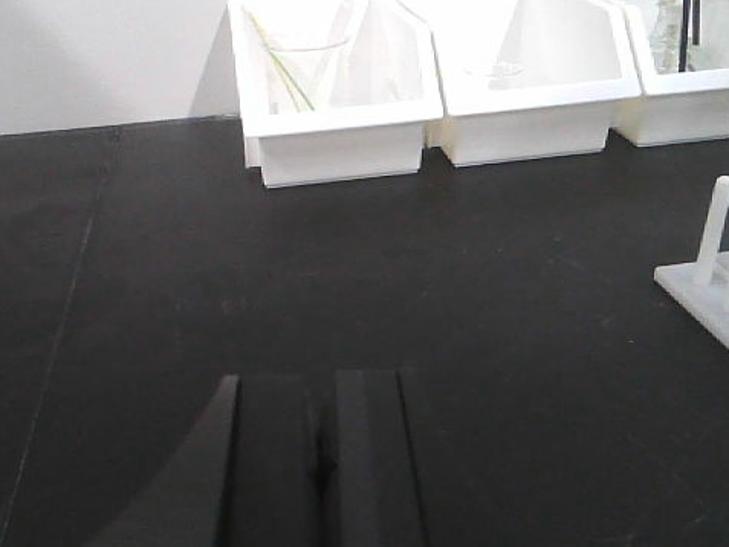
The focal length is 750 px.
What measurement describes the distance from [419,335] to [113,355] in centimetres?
17.3

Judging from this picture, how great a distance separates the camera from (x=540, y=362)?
1.332 feet

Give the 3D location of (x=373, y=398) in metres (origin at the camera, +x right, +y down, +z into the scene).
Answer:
(0.001, 0.017, 0.105)

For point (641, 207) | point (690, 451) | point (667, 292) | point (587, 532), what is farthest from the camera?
point (641, 207)

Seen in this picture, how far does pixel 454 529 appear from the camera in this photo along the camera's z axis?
8.2 centimetres

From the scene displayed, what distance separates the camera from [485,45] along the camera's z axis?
794mm

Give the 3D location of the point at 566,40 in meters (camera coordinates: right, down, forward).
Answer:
(0.182, -0.211, 0.687)

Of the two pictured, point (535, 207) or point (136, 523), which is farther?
point (535, 207)

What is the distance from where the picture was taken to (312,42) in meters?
0.753

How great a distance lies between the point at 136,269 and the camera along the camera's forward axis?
50.1 centimetres

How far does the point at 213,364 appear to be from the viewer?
1.345 feet

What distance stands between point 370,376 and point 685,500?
26.4 centimetres

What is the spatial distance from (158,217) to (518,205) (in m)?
0.274

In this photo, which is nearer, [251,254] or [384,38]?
[251,254]

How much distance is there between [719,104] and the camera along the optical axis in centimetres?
63.9

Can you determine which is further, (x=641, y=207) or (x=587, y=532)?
(x=641, y=207)

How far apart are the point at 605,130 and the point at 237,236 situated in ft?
1.054

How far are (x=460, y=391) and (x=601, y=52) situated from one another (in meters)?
0.376

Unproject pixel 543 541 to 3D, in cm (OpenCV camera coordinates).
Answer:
(7.0, 10.5, 30.7)

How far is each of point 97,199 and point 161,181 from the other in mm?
57

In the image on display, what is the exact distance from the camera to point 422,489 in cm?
8.7

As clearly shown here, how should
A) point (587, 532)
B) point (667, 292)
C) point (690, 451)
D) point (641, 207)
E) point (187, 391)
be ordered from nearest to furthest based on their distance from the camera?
point (587, 532)
point (690, 451)
point (187, 391)
point (667, 292)
point (641, 207)

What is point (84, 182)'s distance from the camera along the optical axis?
0.633 m
